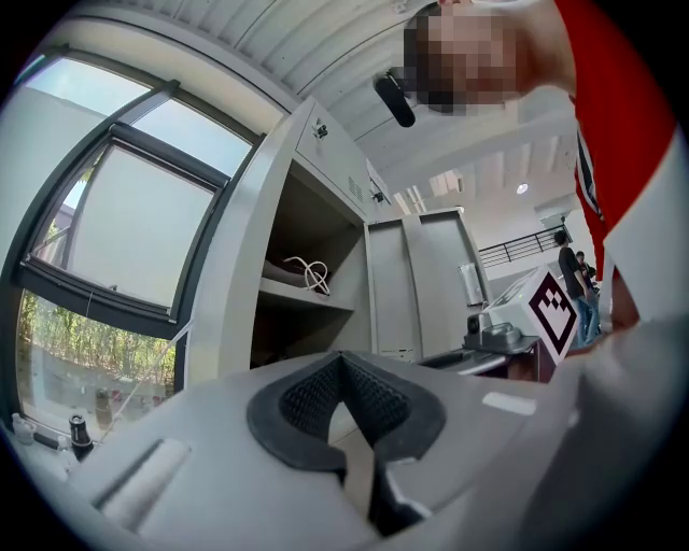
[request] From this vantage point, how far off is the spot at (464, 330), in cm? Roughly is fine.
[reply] About 26 cm.
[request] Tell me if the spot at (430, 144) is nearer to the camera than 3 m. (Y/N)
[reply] Y.
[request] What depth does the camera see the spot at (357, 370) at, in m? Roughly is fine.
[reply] About 0.09 m.
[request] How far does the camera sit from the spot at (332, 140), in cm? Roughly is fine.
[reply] About 42 cm.
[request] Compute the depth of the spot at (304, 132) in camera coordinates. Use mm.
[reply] About 303 mm.
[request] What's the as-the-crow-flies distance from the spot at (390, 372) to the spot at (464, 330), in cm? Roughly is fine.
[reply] About 29 cm.
